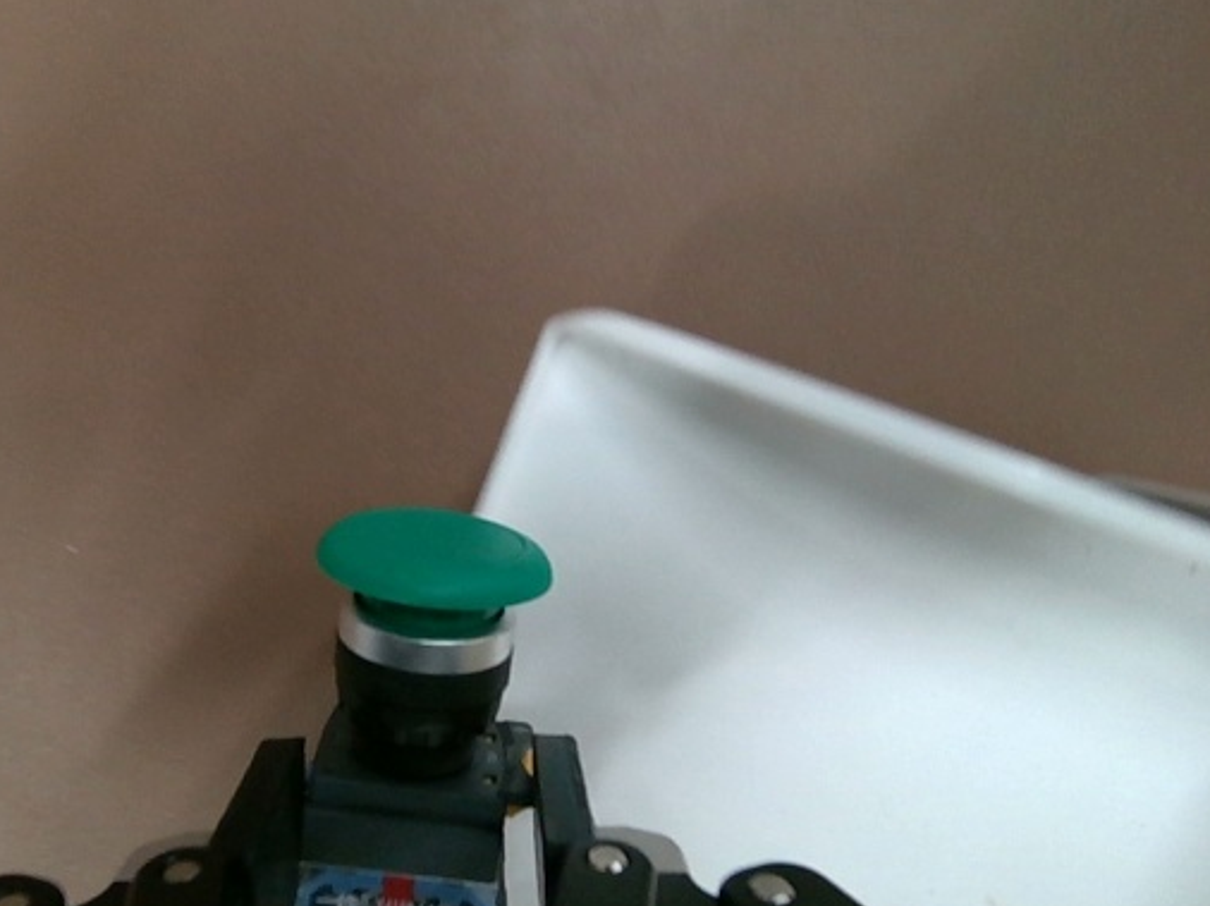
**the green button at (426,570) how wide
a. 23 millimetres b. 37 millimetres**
b. 37 millimetres

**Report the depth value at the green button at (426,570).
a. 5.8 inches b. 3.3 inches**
a. 5.8 inches

